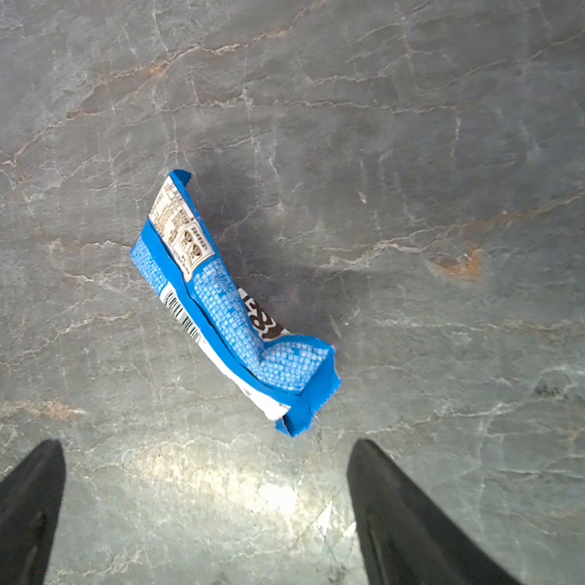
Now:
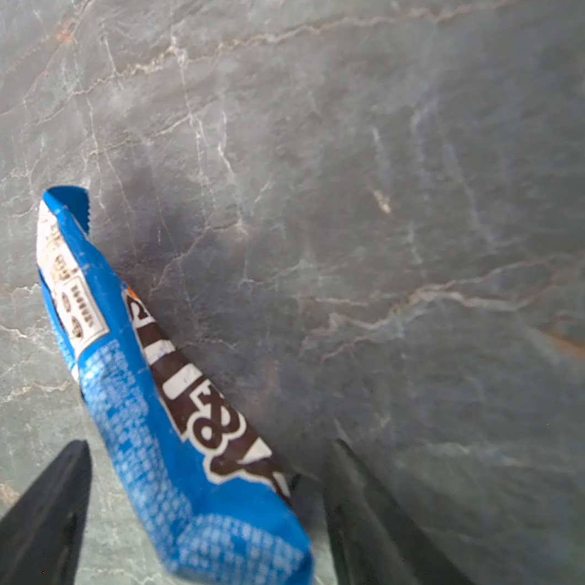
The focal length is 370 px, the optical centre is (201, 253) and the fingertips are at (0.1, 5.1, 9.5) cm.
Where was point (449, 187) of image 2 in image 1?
[394, 193]
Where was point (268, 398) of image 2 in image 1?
[290, 306]
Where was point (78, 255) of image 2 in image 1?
[193, 211]
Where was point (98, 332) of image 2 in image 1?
[209, 253]
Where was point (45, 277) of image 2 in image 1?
[161, 225]
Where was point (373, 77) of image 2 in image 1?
[362, 134]
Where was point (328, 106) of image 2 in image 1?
[337, 145]
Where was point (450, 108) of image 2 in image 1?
[397, 155]
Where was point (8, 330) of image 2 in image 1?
[74, 276]
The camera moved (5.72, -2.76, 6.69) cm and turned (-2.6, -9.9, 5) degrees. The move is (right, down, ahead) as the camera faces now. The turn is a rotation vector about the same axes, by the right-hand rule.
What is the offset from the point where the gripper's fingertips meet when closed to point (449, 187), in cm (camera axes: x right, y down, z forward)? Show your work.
Same point in image 1: (394, 193)
Lens distortion: small
With the camera's turn undone = (394, 193) rotated by (2.6, 9.9, -5) degrees = (479, 146)
Shift in y = 146 − 187 = -41 px
Pixels from centre = 146 − 253 = -107 px
Depth = (focal length × move down − pixels from centre × move ahead) ÷ shift = (370 × (-2.76) − (-107) × 6.69) ÷ (-41) = (-1021.2 − (-715.83)) ÷ (-41) = -305.37 ÷ (-41) = 7.4 cm
Right of the camera = (x − centre x) × depth ÷ focal length = (449 − 201) × 7.4 ÷ 370 = 5.0 cm
Down from the camera = (y − centre y) × depth ÷ focal length = (187 − 253) × 7.4 ÷ 370 = -1.3 cm
Offset = (right, down, depth) − fingertips = (5.0, -1.3, 7.4) − (0.1, 5.1, 9.5) = (4.9, -6.4, -2.1) cm
Between the fingers? no
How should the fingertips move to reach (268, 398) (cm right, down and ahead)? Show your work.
Same point in image 1: (290, 306)
Lens distortion: small
With the camera's turn undone = (290, 306) rotated by (2.6, 9.9, -5) degrees = (364, 280)
Shift in y = 280 − 398 = -118 px
Pixels from centre = 280 − 253 = 27 px
Depth = (focal length × move down − pixels from centre × move ahead) ÷ shift = (370 × (-2.76) − 27 × 6.69) ÷ (-118) = (-1021.2 − 180.63) ÷ (-118) = -1201.83 ÷ (-118) = 10.2 cm
Right of the camera ≈ 1.9 cm
Down from the camera ≈ 3.7 cm
Offset = (right, down, depth) − fingertips = (1.9, 3.7, 10.2) − (0.1, 5.1, 9.5) = (1.8, -1.4, 0.7) cm
Between the fingers? maybe
